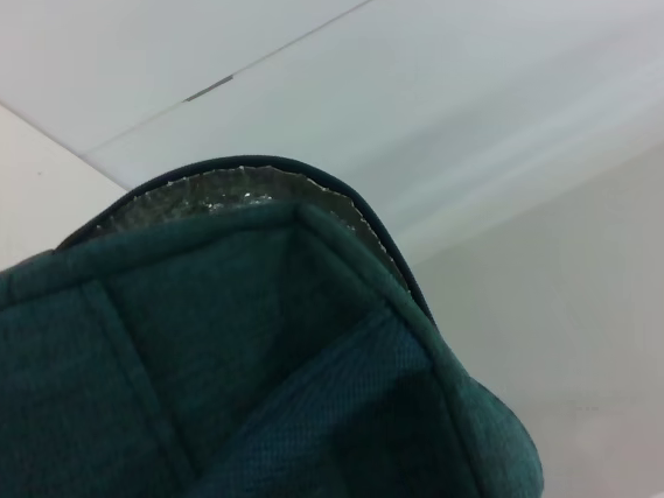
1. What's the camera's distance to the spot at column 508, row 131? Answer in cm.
100.6
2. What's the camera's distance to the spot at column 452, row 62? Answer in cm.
73.1
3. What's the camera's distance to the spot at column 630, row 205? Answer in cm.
151.7
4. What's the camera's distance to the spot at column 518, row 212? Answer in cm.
152.9
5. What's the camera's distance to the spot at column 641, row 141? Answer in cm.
142.3
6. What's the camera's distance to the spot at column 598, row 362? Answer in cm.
151.0
